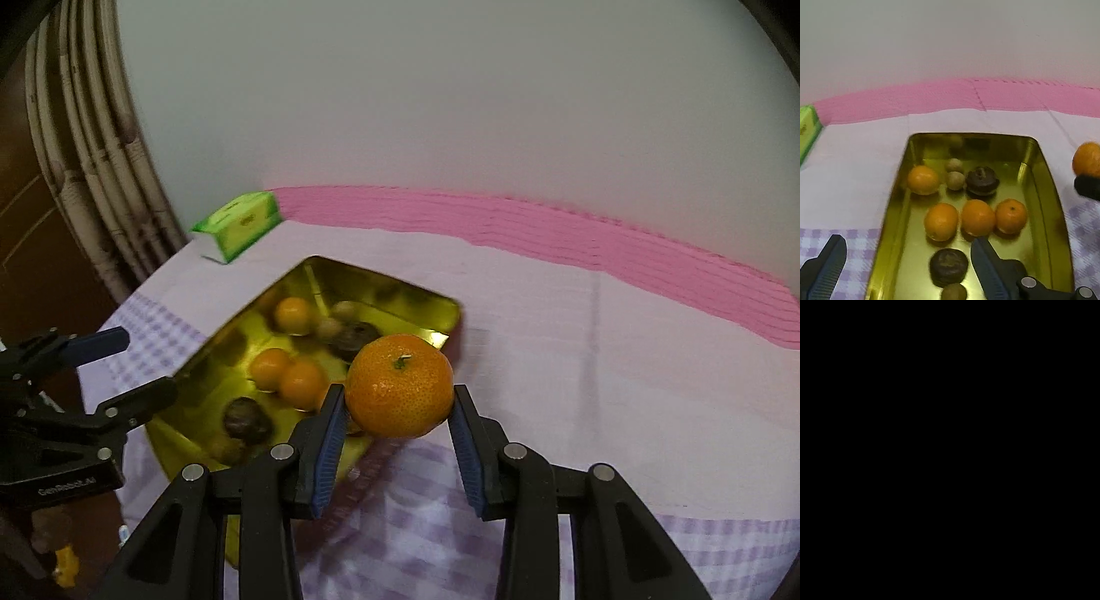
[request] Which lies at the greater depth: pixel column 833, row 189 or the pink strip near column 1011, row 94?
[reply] The pink strip near column 1011, row 94
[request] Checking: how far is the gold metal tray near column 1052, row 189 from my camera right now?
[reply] 222mm
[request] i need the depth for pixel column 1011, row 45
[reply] 481mm
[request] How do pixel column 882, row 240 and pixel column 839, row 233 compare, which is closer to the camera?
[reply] Pixel column 882, row 240
